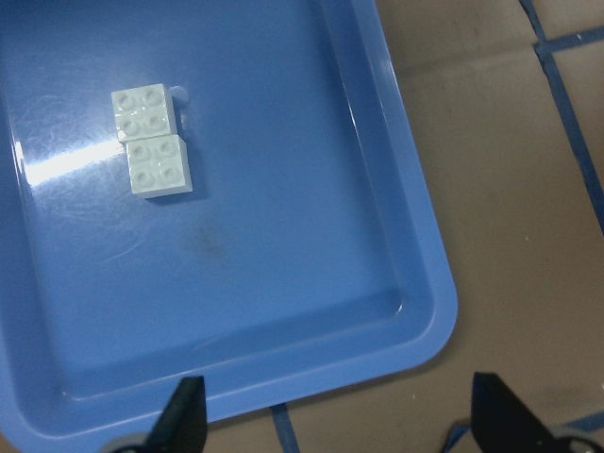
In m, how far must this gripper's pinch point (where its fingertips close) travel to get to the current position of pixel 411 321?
0.111

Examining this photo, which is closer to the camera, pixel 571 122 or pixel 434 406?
pixel 434 406

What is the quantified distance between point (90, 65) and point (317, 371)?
0.243m

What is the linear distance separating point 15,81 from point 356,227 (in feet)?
0.797

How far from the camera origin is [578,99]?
29.2 cm

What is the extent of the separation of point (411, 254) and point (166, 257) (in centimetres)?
15.2

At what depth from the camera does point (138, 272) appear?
0.896ft

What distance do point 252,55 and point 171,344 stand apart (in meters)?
0.194

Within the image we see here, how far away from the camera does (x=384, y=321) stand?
0.270 m

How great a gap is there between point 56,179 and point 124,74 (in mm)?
82

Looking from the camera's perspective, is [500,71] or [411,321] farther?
[500,71]

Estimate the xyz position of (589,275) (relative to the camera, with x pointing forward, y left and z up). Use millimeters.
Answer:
(280, -182, -33)

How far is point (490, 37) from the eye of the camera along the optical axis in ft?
0.972

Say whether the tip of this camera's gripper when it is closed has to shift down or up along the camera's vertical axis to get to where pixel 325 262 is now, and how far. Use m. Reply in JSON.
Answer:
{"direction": "up", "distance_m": 0.035}

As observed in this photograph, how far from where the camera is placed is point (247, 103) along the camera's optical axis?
0.940 ft

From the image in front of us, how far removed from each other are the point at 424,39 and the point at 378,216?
0.126 meters

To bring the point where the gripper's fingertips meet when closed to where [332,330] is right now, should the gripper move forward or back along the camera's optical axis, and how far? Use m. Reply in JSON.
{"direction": "forward", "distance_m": 0.112}

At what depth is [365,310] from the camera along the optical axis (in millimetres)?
274

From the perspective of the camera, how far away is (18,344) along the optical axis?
0.245 meters

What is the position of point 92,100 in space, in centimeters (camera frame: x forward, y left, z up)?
(28.5, 14.0, 8.1)

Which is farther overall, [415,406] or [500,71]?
[500,71]

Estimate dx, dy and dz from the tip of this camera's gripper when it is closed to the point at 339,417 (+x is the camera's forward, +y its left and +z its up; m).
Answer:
(0.108, -0.009, -0.059)

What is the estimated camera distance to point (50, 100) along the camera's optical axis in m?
0.284

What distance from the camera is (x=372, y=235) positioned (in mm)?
279

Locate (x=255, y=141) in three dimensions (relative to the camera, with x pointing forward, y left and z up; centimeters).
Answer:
(28.4, 3.4, 5.4)
